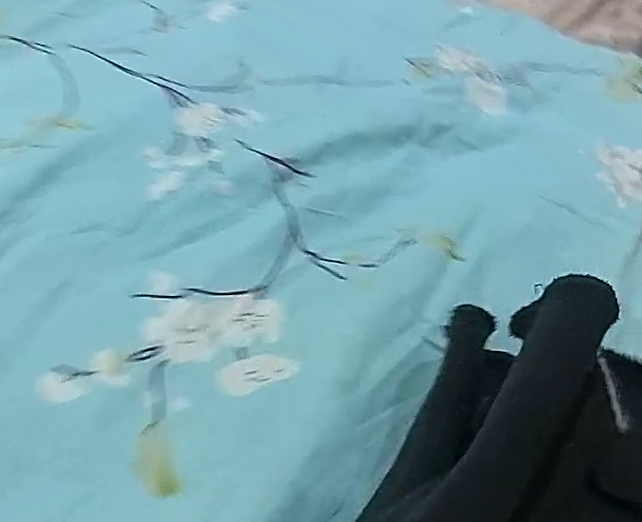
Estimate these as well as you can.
<question>The spot at <202, 209>: how much farther than the spot at <131, 398>?
A: 5.9 cm
B: 12.8 cm</question>
<answer>A</answer>
<question>distance from camera to the turquoise floral quilt near <52, 165>?
A: 48.0 cm
B: 25.8 cm</question>
<answer>B</answer>
<question>Please determine whether the spot at <72, 1> is closer to the camera than the spot at <86, 228>.
A: Yes
B: No</question>
<answer>B</answer>
<question>distance camera the spot at <631, 287>
A: 25.1 cm
B: 11.6 cm
C: 17.1 cm</question>
<answer>A</answer>
<question>depth of the spot at <272, 325>
A: 22.2 cm
B: 12.3 cm
C: 6.9 cm</question>
<answer>A</answer>
<question>What is the distance between the turquoise floral quilt near <52, 165> and the spot at <131, 398>, measured point to point?
A: 13.1 cm
B: 18.6 cm</question>
<answer>A</answer>
<question>Quick one: depth of the spot at <624, 315>?
A: 45.4 cm
B: 24.0 cm</question>
<answer>B</answer>
